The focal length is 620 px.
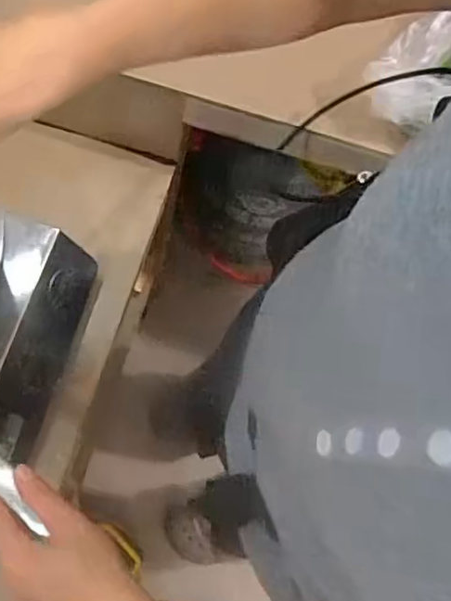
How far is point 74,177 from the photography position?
0.827 m

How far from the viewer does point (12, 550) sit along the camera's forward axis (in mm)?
388

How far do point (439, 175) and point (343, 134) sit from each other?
463mm

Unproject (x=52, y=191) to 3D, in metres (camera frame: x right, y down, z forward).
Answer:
(-0.247, -0.156, 0.832)

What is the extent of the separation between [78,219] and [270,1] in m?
0.551

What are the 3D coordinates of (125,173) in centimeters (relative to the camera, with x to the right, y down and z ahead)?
(-13.7, -17.1, 80.4)

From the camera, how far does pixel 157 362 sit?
1.371 metres

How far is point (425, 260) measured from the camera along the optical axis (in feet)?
0.774

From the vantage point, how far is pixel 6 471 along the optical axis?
17.94 inches

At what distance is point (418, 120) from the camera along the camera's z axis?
648 millimetres

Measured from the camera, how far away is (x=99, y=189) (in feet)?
2.765

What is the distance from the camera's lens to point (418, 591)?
21.8 centimetres

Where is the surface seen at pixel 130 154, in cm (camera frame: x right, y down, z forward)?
(-13.1, -19.6, 80.1)

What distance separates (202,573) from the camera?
1.301 meters

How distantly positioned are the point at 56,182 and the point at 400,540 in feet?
2.325
